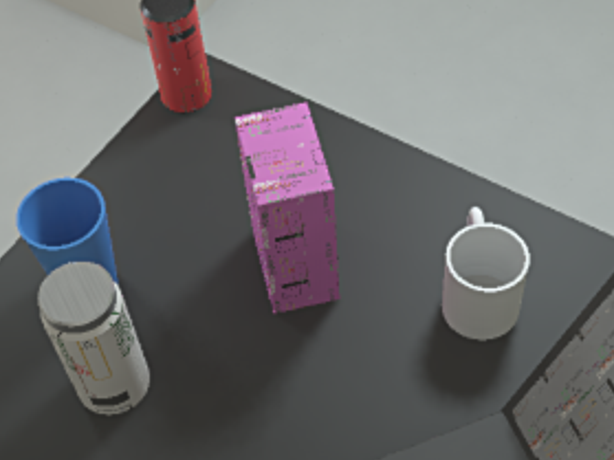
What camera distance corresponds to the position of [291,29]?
7.140 feet

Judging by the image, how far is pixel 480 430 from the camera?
927mm

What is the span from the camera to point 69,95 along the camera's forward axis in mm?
2108

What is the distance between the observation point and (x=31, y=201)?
3.186 feet

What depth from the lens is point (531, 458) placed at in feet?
2.975

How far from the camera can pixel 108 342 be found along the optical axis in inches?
34.44

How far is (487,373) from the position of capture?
38.24 inches

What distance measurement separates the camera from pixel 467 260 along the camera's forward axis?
1.004 m

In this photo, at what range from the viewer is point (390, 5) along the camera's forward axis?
2200 millimetres
